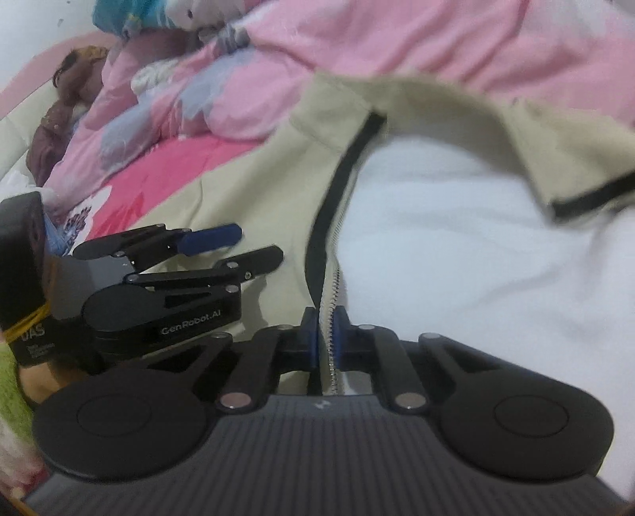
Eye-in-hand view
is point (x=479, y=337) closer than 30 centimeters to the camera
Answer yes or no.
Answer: yes
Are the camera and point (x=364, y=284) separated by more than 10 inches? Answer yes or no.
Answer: no
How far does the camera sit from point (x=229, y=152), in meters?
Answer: 0.35 meters
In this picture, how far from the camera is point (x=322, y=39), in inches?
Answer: 12 inches
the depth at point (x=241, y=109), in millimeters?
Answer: 333 millimeters
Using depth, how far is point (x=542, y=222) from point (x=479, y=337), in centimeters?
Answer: 9 centimeters
